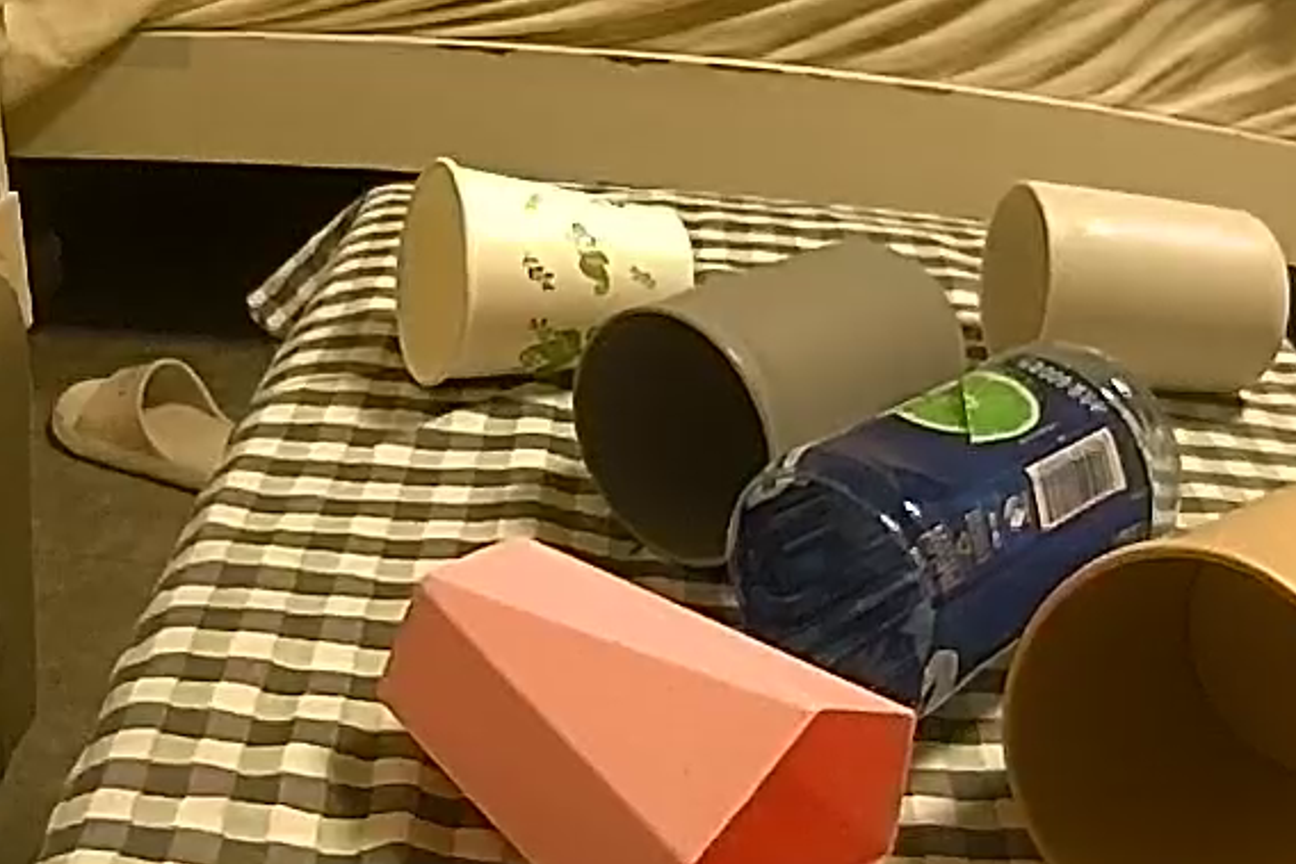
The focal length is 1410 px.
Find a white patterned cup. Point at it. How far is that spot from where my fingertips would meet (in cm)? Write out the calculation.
Where the fingertips would meet: pixel (501, 851), depth ≈ 13.1 cm
White patterned cup: pixel (537, 272), depth ≈ 42.0 cm
Forward = object depth - fingertip depth = 42.0 - 13.1 = 28.9 cm
Right of the fingertips ≈ 1.0 cm
Down from the fingertips ≈ -9.9 cm
Distance = √(forward² + right² + down²) = √(28.9² + 1.0² + (-9.9)²) = 30.6 cm
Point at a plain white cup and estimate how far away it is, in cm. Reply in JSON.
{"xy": [1141, 283], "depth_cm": 44.2}
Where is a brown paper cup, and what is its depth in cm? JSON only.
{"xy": [1233, 716], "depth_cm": 31.0}
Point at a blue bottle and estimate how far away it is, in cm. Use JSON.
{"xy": [959, 511], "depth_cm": 29.4}
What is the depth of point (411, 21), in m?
1.32
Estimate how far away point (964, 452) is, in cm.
30.8
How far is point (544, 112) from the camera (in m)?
1.34
